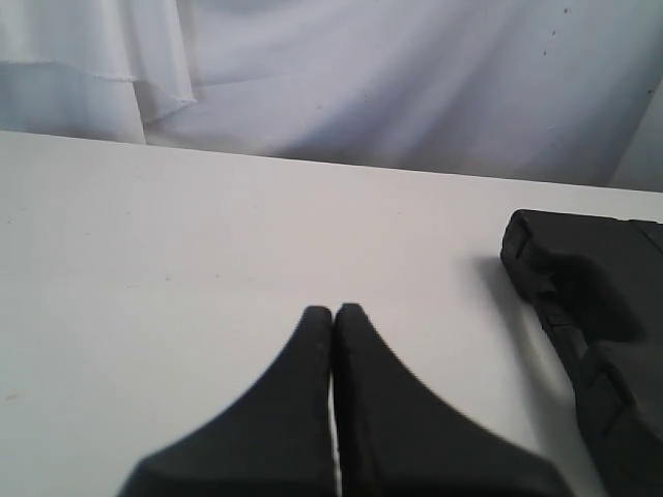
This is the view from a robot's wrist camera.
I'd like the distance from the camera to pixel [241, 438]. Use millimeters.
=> 63 millimeters.
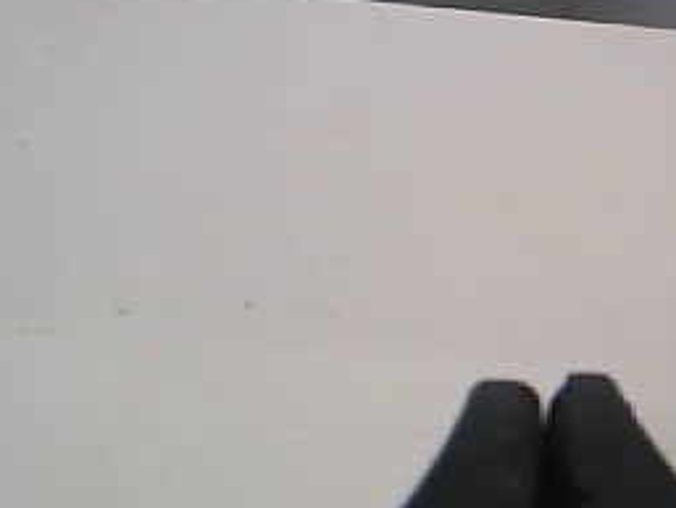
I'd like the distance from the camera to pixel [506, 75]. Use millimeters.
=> 621 millimeters.
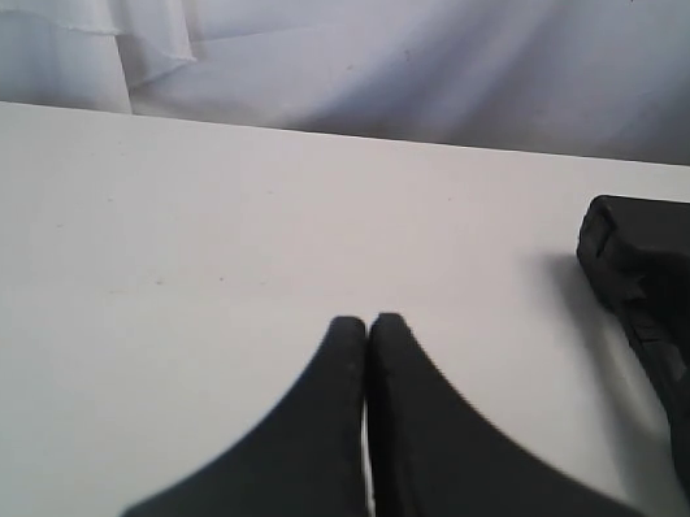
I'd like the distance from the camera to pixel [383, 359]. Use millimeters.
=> 98 millimeters.
